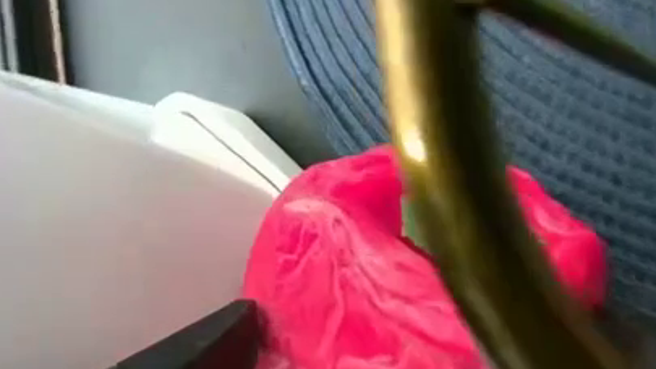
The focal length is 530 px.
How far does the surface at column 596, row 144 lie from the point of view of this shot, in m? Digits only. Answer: 0.121
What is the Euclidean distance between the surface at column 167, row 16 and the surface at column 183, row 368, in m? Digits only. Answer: 0.178
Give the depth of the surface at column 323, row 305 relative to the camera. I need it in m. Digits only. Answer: 0.096
